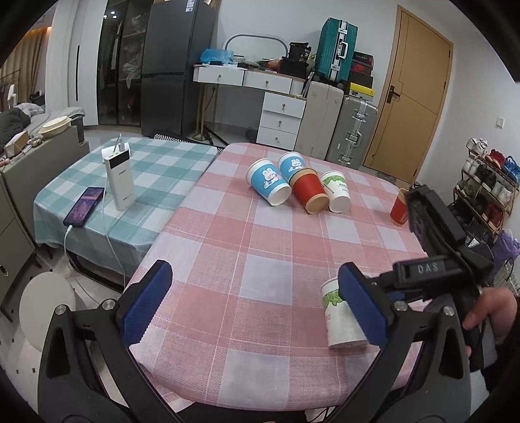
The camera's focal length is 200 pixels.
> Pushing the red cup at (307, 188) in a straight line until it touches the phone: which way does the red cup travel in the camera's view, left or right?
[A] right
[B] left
B
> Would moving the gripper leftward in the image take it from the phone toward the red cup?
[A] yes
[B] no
B
